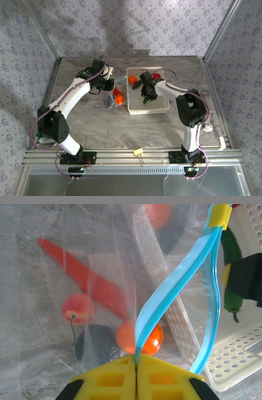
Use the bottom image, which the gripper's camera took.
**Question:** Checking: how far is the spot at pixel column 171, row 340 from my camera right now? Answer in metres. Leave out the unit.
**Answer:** 0.280

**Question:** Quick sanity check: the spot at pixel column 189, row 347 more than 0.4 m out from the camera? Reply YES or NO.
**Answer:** NO

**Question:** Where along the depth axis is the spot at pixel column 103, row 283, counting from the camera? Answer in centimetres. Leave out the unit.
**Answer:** 25.9

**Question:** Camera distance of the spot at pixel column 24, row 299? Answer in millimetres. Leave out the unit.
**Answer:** 232

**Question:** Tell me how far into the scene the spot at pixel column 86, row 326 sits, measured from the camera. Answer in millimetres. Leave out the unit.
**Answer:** 250

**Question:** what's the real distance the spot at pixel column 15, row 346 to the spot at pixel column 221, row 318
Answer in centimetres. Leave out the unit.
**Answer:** 34.5

